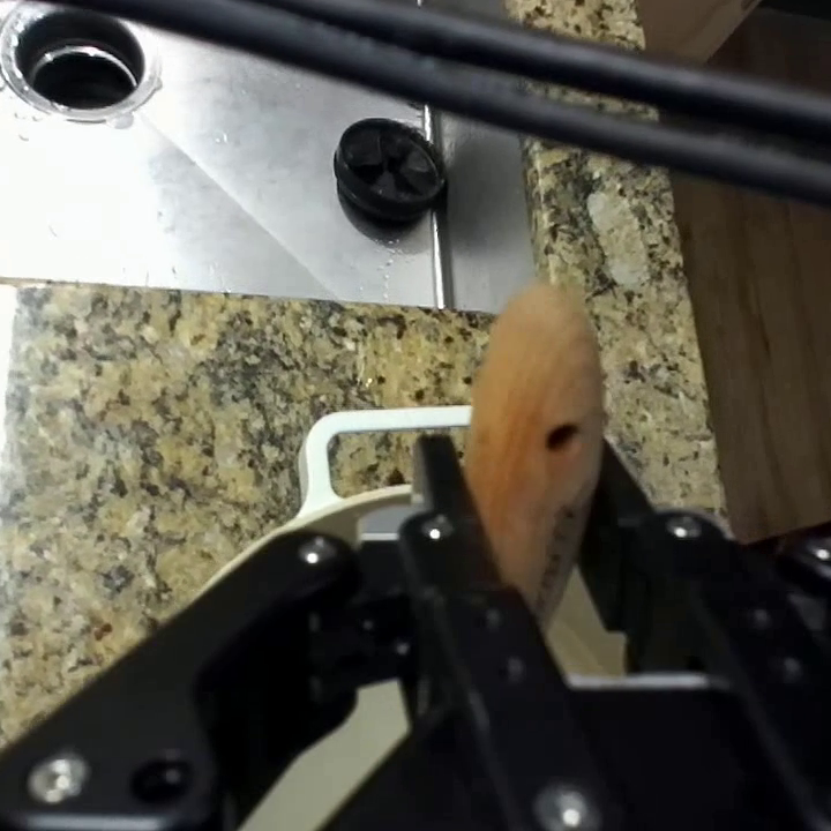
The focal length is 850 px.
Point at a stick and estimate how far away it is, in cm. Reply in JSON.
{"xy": [538, 403], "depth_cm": 13.7}
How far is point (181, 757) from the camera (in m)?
0.09
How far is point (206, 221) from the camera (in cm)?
61.4
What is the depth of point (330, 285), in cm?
62.1
